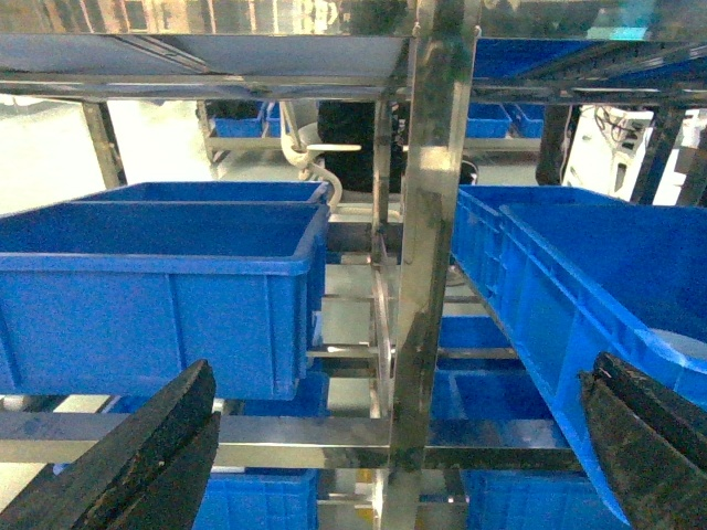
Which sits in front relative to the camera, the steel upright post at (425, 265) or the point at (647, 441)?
the point at (647, 441)
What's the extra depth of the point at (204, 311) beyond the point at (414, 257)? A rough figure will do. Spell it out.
twelve centimetres
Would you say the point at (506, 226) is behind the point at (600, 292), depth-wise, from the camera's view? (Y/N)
Y
